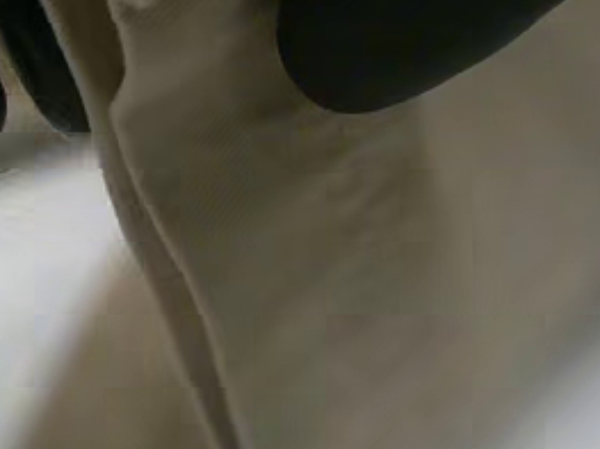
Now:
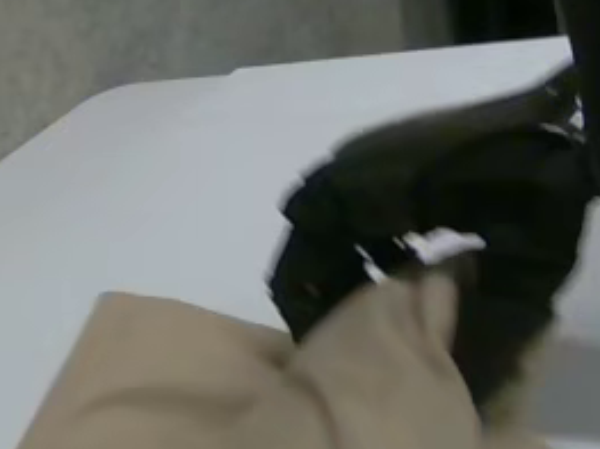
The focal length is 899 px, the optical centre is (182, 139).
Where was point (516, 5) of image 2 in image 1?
out of view
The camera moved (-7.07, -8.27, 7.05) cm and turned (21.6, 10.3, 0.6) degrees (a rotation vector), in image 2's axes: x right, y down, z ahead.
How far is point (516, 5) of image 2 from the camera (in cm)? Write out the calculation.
Match in image 1: out of view, so can't triangulate
Estimated depth ≈ 187.3 cm
